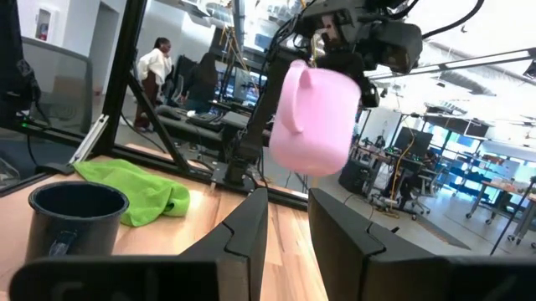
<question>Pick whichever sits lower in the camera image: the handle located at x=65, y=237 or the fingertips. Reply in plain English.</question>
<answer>The handle located at x=65, y=237 is lower in the camera image.</answer>
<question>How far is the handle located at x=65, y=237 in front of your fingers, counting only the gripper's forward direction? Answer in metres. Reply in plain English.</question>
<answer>Along the tool axis, the handle located at x=65, y=237 sits beyond the tool tip by 0.136 metres.</answer>
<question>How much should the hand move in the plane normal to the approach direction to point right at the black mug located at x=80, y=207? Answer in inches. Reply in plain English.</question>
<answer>To line the gripper up with the black mug located at x=80, y=207 in its own frame, it should move 10.3 inches left and 5.6 inches down.</answer>
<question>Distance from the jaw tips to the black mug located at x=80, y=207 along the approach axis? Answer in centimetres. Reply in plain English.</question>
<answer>The black mug located at x=80, y=207 lies ahead of the gripper tips, along the gripper axis, by 21.7 centimetres.</answer>
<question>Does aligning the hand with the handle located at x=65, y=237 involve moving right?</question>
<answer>No</answer>
